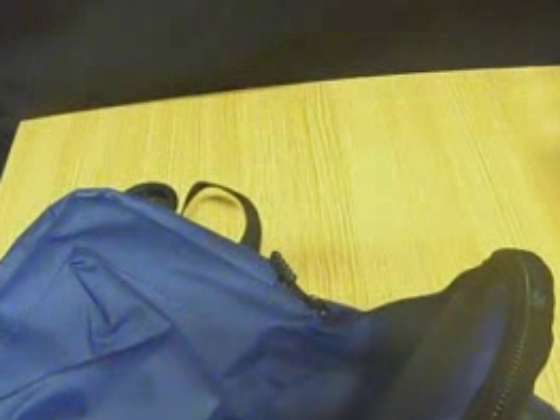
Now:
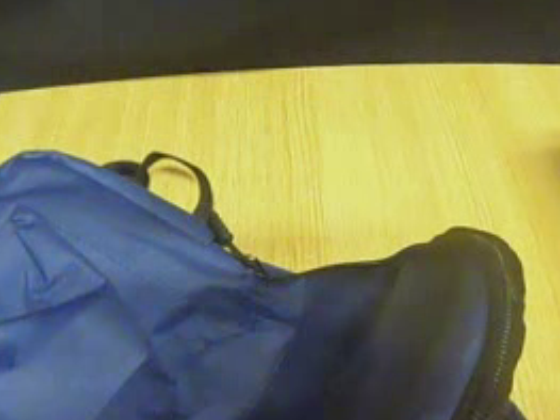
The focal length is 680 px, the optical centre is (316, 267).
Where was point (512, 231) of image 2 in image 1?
[540, 235]
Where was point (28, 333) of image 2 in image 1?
[96, 379]
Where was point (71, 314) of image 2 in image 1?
[138, 358]
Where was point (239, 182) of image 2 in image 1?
[267, 199]
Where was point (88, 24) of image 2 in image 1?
[106, 50]
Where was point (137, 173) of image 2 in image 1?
[170, 199]
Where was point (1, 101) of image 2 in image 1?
[24, 128]
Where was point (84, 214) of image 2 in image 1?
[142, 254]
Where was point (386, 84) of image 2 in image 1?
[405, 93]
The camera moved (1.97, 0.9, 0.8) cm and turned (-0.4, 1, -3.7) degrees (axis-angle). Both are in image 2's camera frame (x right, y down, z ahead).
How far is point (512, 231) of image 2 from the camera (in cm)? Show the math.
Same point in image 1: (540, 235)
Lens distortion: too large to triangulate
Depth by eye ≈ 51.0 cm
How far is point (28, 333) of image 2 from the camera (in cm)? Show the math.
Same point in image 1: (96, 379)
Lens distortion: too large to triangulate
Depth by eye ≈ 32.7 cm
